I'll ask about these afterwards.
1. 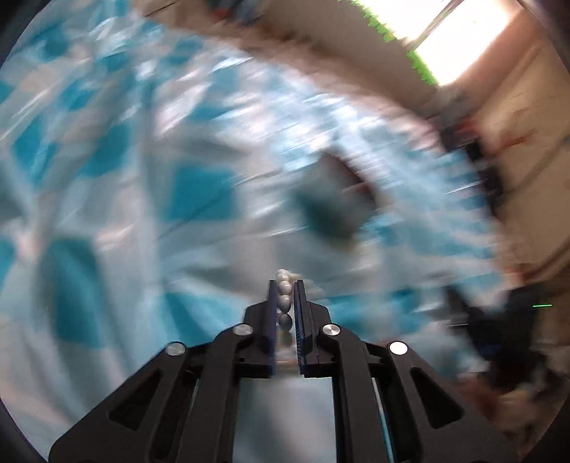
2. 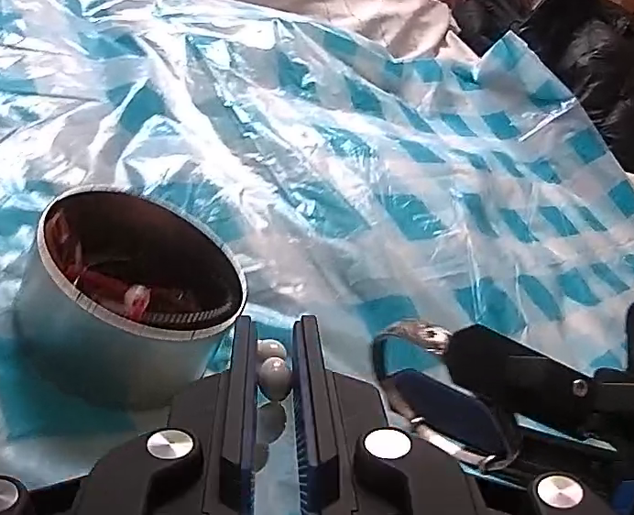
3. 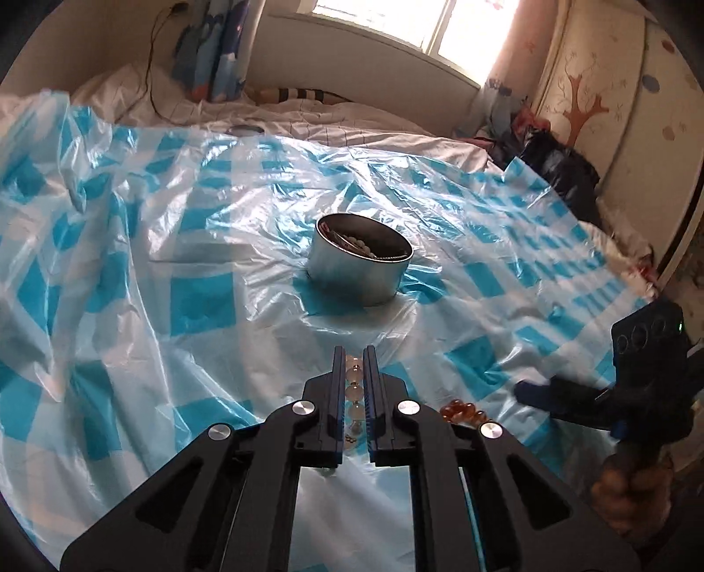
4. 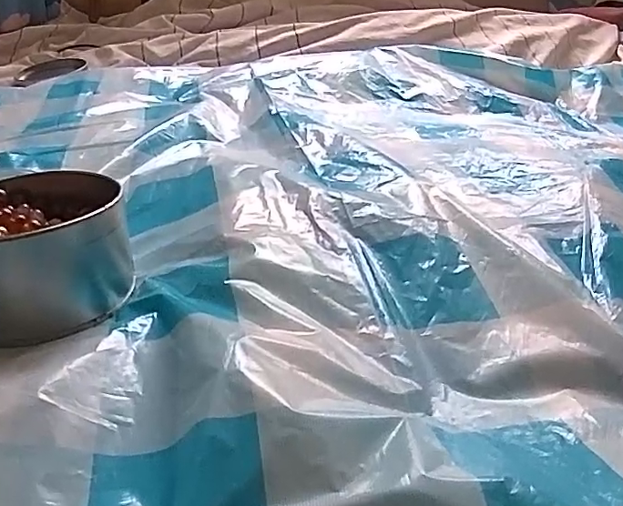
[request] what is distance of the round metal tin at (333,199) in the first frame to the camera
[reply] Roughly 203 millimetres.
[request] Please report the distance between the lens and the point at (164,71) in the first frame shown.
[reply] Roughly 190 millimetres.
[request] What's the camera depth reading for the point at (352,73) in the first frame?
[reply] Roughly 781 millimetres.
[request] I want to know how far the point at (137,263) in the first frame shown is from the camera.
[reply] Roughly 106 millimetres.
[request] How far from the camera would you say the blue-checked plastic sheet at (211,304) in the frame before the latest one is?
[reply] Roughly 189 millimetres.
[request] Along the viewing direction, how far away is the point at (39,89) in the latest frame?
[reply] Roughly 583 millimetres.
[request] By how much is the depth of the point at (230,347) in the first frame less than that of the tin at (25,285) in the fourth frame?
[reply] 131 millimetres.
